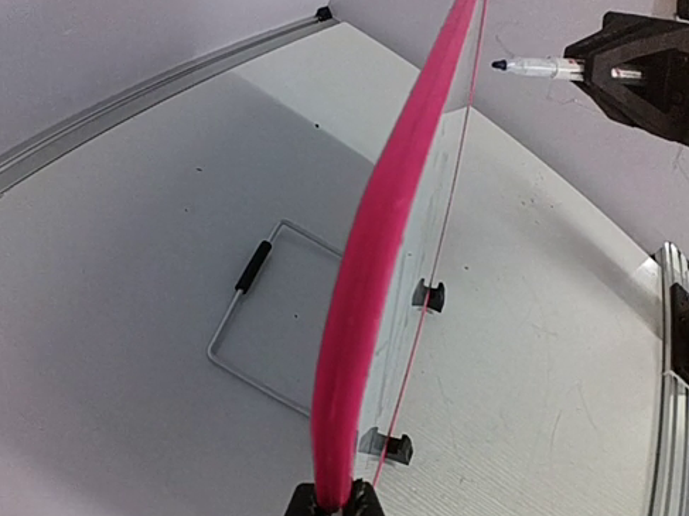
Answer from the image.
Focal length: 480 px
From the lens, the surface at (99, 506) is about 253 millimeters away.
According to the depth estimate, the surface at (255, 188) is 463 millimeters from the camera.
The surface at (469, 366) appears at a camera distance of 435 millimeters.
